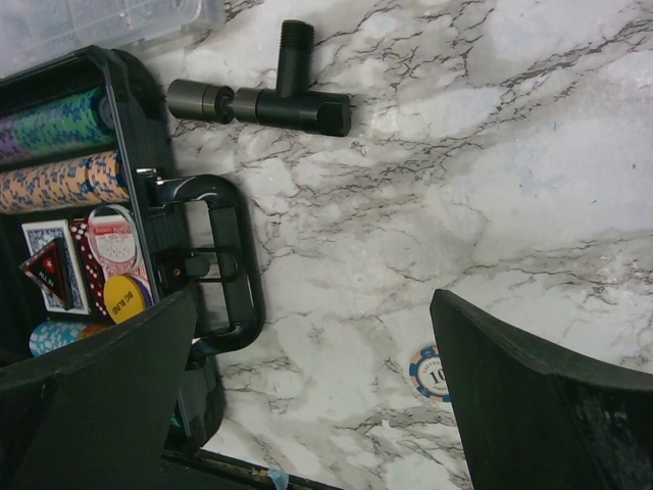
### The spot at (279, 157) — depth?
28.2 centimetres

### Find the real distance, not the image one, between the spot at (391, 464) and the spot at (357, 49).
29.8 centimetres

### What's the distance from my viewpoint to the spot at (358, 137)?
25.5 centimetres

